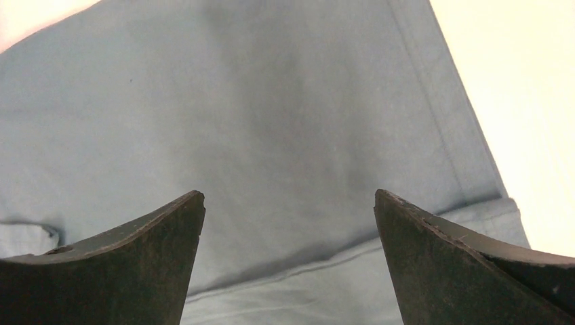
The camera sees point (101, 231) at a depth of 28.3 cm.
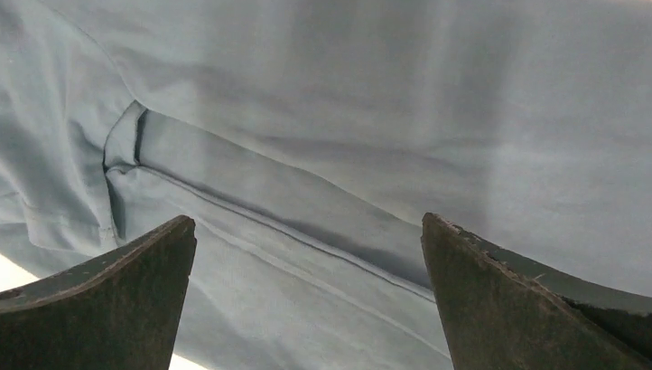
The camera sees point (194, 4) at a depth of 21.7 cm.
